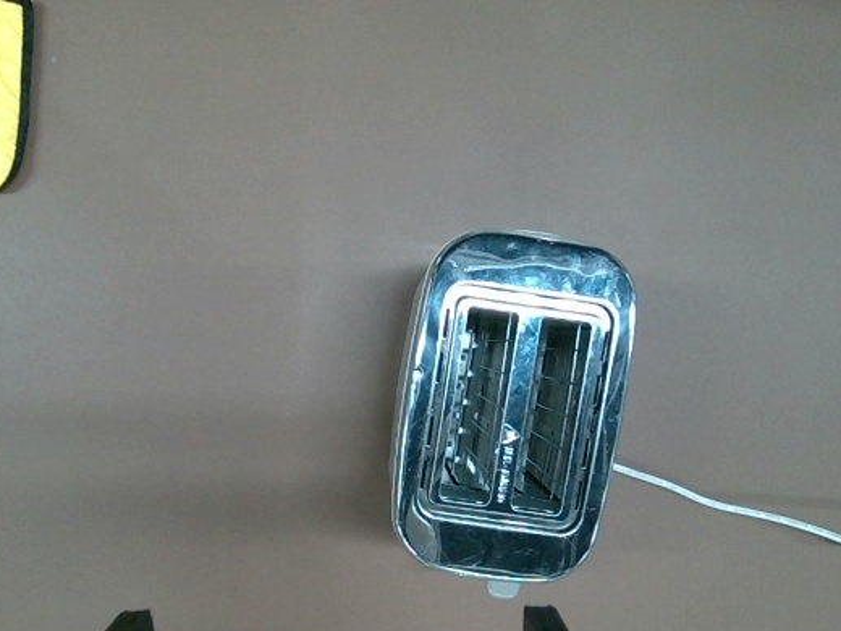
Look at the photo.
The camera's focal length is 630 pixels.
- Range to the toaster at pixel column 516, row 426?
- 441 mm
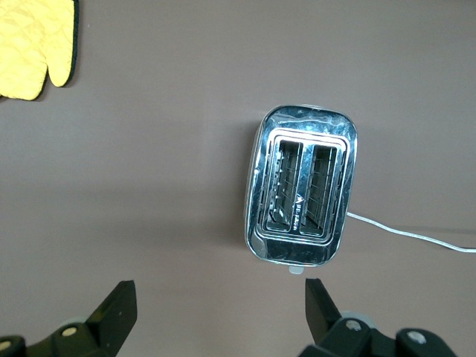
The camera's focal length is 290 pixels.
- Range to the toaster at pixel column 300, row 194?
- 439 mm
